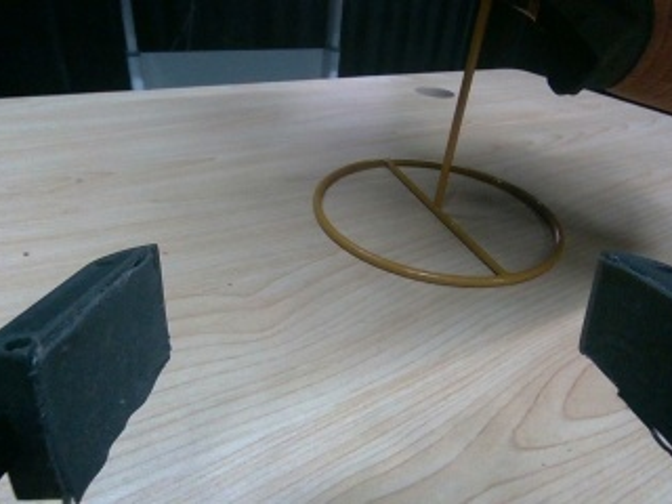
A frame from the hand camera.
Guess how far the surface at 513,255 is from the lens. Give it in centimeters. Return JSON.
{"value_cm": 26.7}
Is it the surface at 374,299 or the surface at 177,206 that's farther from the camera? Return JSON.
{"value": "surface at 177,206"}
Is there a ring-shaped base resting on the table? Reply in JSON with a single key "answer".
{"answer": "yes"}
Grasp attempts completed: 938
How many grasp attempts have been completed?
938 grasp attempts
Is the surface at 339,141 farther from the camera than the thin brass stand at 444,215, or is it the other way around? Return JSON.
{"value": "surface at 339,141"}
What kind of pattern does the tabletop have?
The tabletop has a pale wood grain pattern with wavy lines.
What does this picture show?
A yellowish-brown wire stand with a round base sits on a light wooden table, with two dark gripper fingers at the left and right edges and a dark object at the top right.
